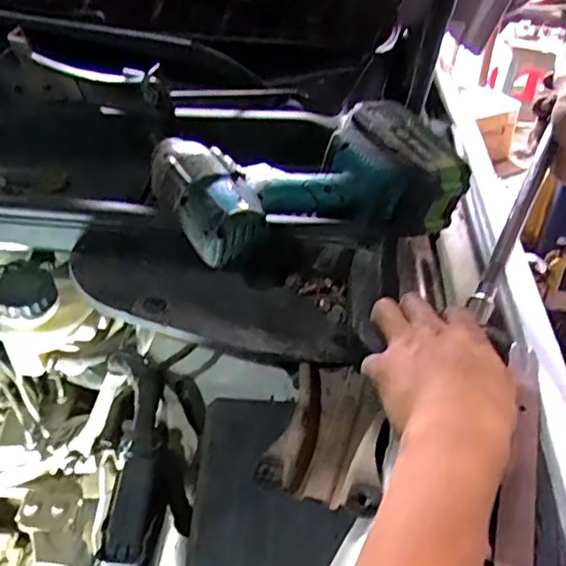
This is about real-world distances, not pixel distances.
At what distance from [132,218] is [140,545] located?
0.815ft

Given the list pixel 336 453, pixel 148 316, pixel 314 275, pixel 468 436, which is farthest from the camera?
pixel 314 275

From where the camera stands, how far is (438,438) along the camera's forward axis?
0.318m

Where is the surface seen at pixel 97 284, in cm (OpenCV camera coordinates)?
(-15.8, 0.1, 51.7)

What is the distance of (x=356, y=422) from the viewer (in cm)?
45.2

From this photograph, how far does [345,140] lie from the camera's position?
534 mm

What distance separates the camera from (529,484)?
0.381 meters

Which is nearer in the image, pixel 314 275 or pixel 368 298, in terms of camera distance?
pixel 368 298

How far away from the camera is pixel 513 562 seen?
0.342 meters

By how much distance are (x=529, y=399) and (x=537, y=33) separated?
7.637ft

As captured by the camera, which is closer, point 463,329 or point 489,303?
point 463,329

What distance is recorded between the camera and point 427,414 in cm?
34.0

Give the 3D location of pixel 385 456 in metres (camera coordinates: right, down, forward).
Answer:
(0.066, 0.111, 0.389)

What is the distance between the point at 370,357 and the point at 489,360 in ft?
0.261

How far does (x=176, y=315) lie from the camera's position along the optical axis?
1.549ft

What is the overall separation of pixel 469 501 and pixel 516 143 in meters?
2.656

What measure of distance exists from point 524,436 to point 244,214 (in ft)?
0.811

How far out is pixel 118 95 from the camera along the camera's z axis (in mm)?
512

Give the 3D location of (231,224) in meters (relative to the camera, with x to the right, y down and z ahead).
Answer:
(-0.038, -0.043, 0.441)

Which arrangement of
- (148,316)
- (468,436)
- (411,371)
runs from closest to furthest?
(468,436) < (411,371) < (148,316)

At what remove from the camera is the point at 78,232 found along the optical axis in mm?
501

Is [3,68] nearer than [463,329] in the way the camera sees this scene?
No

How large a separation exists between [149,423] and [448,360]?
0.241m
